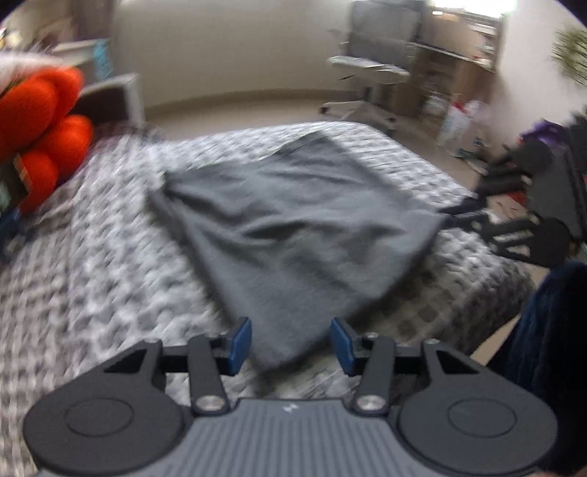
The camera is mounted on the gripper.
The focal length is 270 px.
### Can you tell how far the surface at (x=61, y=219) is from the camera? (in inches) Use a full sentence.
Seen from the camera, the surface at (x=61, y=219) lies at a depth of 12.0 in.

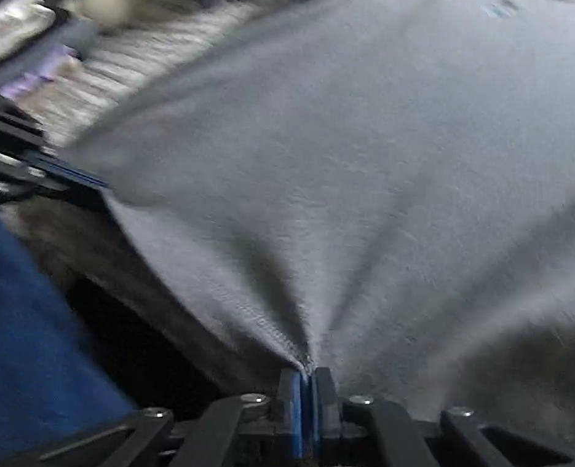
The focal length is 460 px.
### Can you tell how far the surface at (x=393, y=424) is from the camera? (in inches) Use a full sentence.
Seen from the camera, the surface at (x=393, y=424) lies at a depth of 3.3 in.

